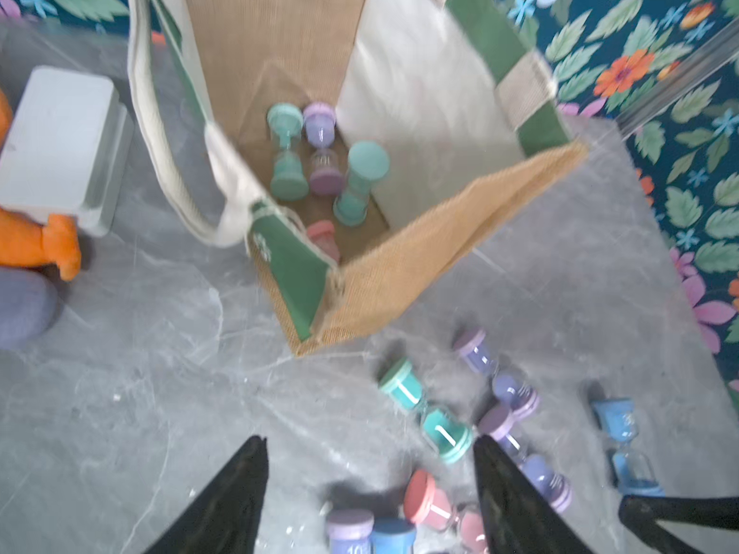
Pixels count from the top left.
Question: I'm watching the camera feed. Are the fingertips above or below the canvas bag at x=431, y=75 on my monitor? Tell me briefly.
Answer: The fingertips appear below the canvas bag at x=431, y=75 in the 2D image.

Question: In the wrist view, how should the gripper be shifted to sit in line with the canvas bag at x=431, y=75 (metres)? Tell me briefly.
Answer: Correction is 0.049 metres to the right and 0.105 metres up.

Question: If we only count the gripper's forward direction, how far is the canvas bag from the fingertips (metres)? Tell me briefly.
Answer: Looks like 0.271 metres.

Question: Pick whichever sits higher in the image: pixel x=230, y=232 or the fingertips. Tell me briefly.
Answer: Pixel x=230, y=232 is higher in the image.

